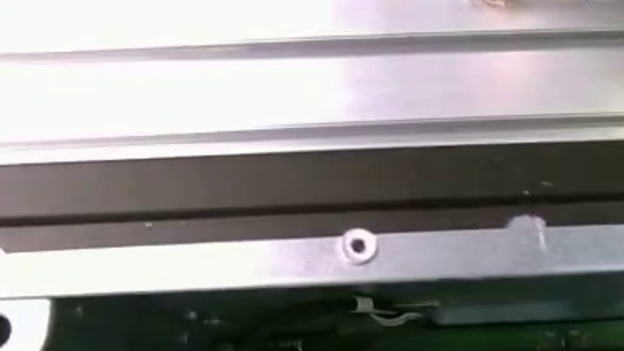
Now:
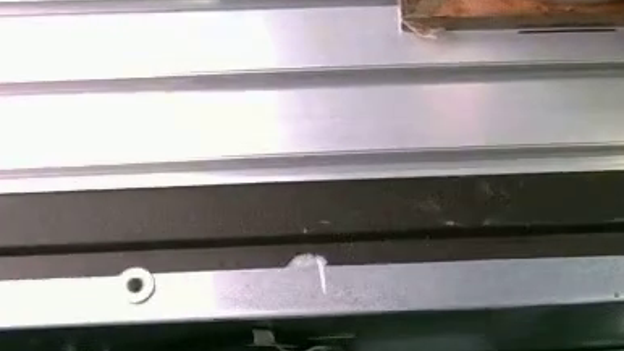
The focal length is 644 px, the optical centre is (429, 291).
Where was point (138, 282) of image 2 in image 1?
[358, 241]
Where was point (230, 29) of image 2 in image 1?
out of view
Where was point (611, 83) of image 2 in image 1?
out of view
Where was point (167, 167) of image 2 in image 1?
[237, 135]
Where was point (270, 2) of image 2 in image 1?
out of view
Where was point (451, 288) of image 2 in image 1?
out of view
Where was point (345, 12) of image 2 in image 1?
out of view
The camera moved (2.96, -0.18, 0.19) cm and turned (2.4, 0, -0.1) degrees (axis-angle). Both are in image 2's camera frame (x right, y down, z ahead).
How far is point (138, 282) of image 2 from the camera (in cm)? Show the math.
Match in image 1: (358, 241)
Lens distortion: small
Without the rotation = (358, 241) rotated by (-2.4, 0, 0.1) degrees = (358, 268)
Shift in x = 358 - 138 = 220 px
Pixels from centre = 358 - 429 = -71 px
Depth = (focal length × move right - pixels from centre × move ahead) / shift = (644 × 2.96 - (-71) × 0.19) / 220 = (1906.24 - (-13.49)) / 220 = 1919.73 / 220 = 8.7 cm
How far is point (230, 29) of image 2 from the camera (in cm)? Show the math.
Match in image 1: out of view, so can't triangulate
Depth ≈ 28.2 cm
